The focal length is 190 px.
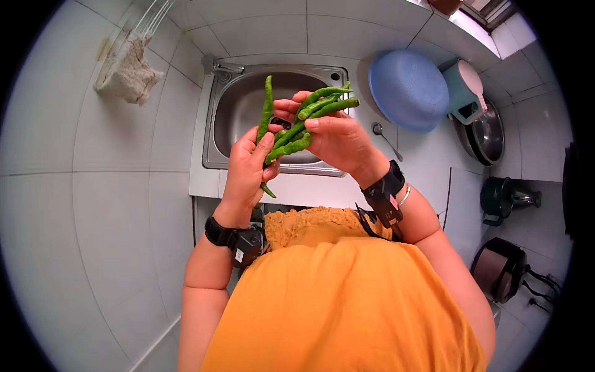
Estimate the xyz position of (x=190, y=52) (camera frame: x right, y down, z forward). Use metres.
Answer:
(-0.353, -0.460, 0.451)

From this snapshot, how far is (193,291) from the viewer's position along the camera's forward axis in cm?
25.5

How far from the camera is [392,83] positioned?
0.416m

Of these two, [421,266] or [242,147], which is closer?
[421,266]

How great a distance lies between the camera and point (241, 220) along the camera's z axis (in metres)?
0.271

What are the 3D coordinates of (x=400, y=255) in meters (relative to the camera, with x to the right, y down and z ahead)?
(0.136, 0.089, 0.213)

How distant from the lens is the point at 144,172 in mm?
395

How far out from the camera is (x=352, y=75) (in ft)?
1.886

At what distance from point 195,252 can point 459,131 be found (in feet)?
3.060

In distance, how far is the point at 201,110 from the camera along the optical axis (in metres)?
0.599

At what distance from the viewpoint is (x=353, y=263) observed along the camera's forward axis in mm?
212

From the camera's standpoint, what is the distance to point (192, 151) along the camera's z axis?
1.994 ft

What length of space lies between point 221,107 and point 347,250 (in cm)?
68.7

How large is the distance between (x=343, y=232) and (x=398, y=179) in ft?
0.507

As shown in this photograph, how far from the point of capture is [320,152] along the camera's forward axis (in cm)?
27.1

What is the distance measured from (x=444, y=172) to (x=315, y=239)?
1.981 ft

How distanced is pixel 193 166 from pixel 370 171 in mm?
599

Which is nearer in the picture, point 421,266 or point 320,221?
point 421,266

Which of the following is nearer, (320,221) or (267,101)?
(267,101)

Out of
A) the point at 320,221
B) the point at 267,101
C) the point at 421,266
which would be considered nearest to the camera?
the point at 421,266

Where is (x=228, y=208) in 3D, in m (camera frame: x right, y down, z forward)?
(-0.095, 0.030, 0.250)

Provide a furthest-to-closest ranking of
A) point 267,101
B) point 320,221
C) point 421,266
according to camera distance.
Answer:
point 320,221
point 267,101
point 421,266

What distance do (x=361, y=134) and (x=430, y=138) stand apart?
1.858 ft
